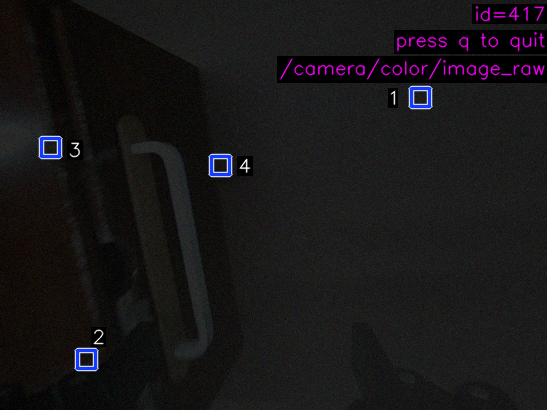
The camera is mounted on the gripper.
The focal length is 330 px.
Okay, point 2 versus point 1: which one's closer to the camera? point 2
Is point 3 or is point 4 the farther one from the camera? point 4
